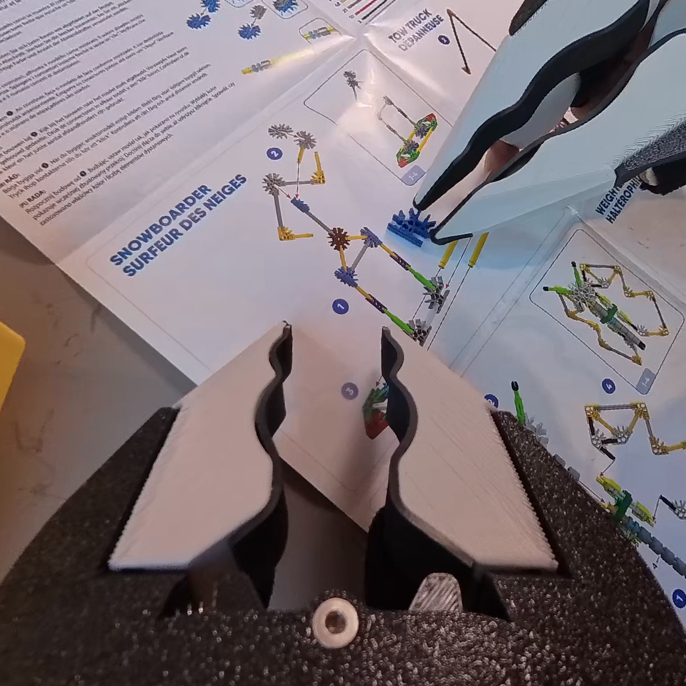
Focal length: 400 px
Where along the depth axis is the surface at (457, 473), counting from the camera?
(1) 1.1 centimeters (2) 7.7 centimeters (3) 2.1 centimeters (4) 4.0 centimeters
2
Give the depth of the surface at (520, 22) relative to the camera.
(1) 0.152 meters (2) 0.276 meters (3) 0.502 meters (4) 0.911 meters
1
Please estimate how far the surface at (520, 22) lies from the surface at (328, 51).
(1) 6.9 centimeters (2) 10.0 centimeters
2
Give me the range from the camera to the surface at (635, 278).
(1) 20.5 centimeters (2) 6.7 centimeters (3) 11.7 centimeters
1
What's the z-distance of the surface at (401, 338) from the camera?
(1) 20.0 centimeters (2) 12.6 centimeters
2
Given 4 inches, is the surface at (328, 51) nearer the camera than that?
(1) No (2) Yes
1
